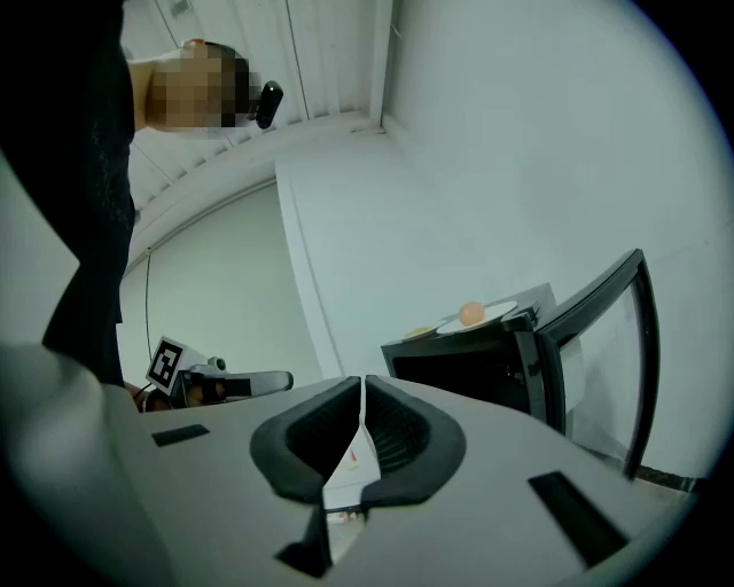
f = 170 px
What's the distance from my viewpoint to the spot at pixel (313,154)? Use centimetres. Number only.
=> 119.9
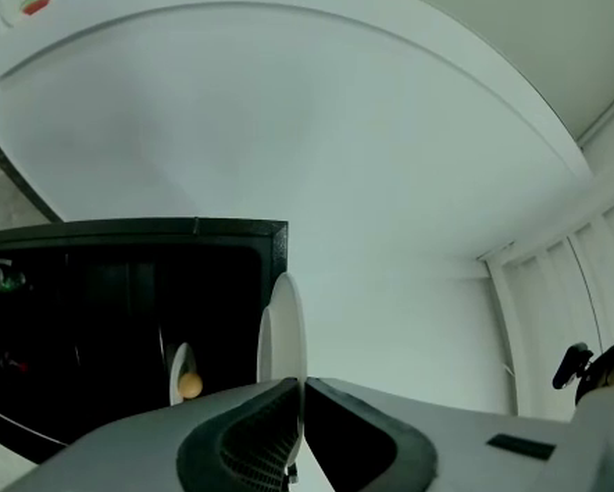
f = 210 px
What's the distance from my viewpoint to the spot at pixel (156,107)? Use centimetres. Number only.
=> 43.8
